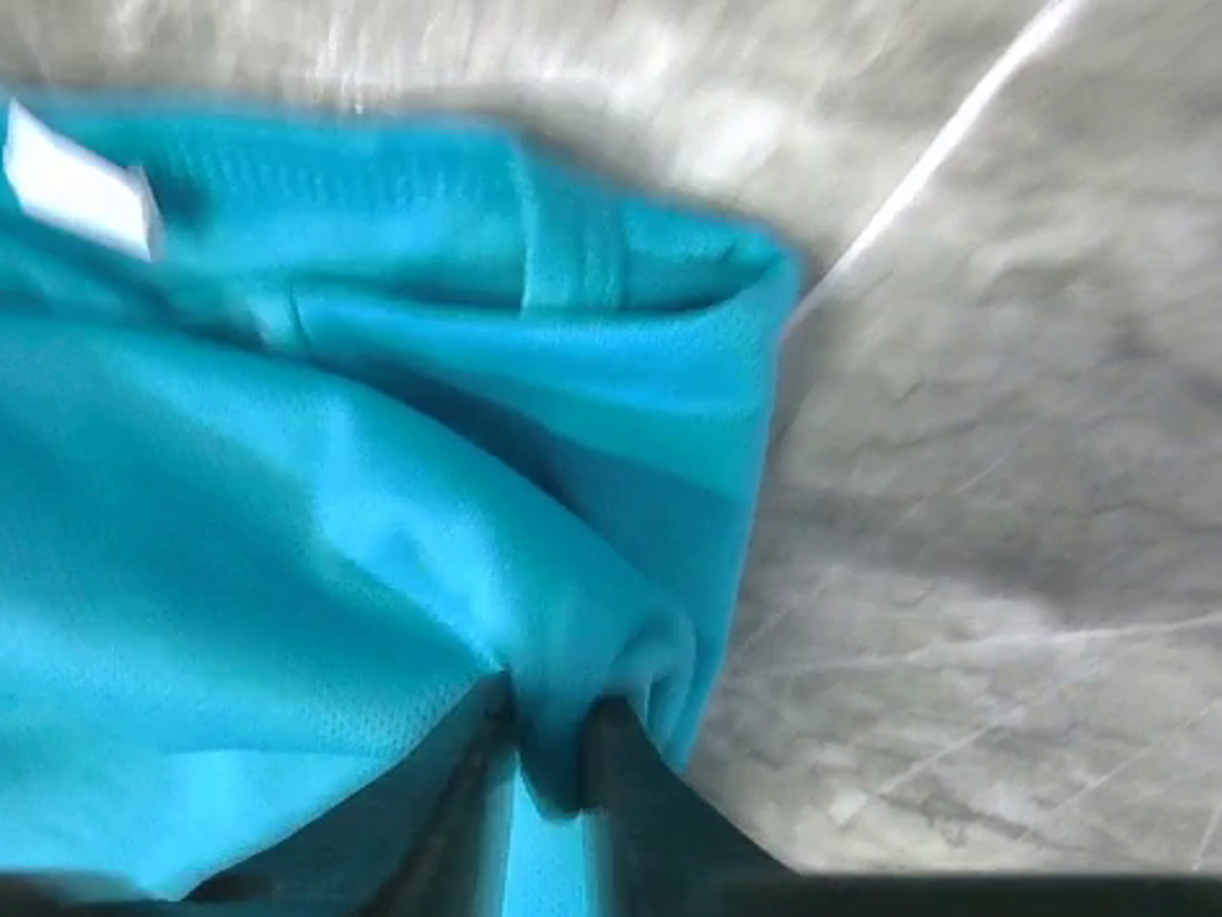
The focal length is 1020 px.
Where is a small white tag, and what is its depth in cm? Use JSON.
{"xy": [71, 190], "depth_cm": 16.2}
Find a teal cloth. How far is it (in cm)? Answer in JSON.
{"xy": [128, 553], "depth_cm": 15.1}
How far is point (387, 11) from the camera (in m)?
0.14
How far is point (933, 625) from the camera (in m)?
0.17
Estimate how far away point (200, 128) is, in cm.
15.7
